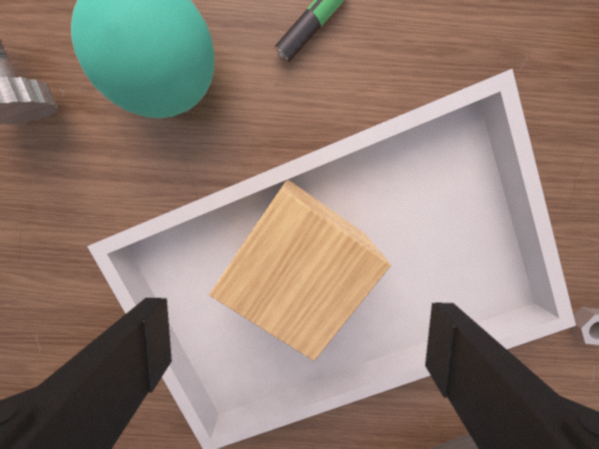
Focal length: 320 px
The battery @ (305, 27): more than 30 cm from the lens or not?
No

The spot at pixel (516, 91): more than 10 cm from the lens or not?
Yes

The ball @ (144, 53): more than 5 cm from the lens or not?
Yes

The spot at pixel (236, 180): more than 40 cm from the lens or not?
No

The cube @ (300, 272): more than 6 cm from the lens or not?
Yes

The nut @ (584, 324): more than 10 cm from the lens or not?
Yes

